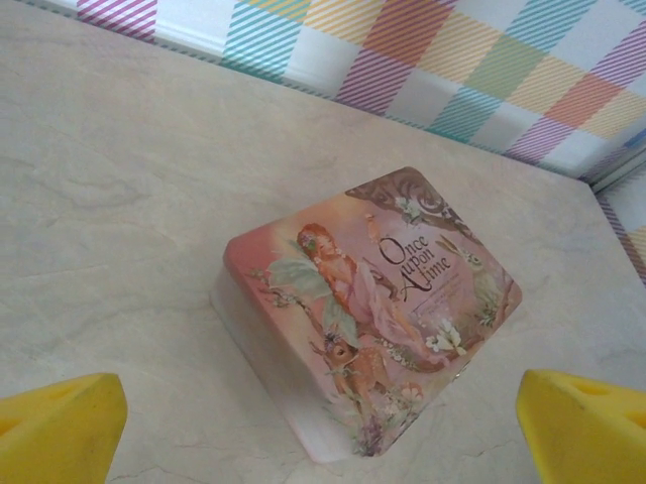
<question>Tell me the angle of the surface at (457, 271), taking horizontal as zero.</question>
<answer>Approx. 1°</answer>
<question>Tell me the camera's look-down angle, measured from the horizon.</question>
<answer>Approx. 49°</answer>
